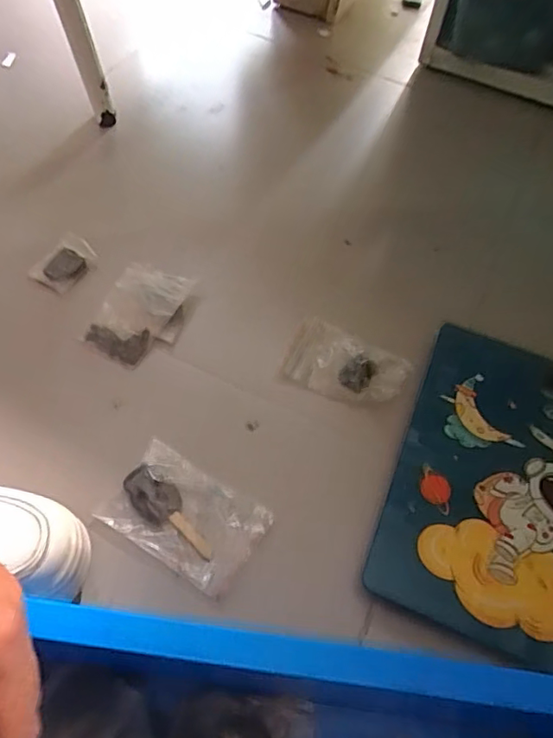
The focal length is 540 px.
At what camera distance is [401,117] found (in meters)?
0.794

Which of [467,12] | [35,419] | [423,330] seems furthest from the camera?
[467,12]

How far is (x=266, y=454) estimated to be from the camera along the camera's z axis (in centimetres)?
47.2

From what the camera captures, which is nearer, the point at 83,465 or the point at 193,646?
the point at 193,646

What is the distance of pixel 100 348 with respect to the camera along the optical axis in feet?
1.685

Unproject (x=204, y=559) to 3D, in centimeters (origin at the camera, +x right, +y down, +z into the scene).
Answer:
(-5.5, 14.6, 41.5)

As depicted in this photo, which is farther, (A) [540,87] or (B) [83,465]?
(A) [540,87]

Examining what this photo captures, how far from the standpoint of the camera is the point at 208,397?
501mm

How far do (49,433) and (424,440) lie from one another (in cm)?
32.9

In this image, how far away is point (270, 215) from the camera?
26.64 inches

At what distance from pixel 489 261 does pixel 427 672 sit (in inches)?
19.22

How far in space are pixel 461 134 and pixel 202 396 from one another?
571 mm

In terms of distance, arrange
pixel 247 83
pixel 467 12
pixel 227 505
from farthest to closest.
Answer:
1. pixel 247 83
2. pixel 467 12
3. pixel 227 505

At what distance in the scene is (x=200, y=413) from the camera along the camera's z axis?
1.613 ft

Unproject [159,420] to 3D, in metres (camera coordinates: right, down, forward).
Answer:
(-0.104, 0.046, 0.484)

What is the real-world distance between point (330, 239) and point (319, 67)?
0.382m

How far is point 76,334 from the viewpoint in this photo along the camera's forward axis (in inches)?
20.53

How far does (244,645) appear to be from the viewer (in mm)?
260

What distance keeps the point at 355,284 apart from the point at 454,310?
4.46 inches

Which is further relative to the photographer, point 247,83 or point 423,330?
point 247,83

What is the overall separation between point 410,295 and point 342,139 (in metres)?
0.407

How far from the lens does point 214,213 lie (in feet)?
2.279

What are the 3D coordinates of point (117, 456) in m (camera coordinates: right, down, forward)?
(-0.135, 0.074, 0.460)
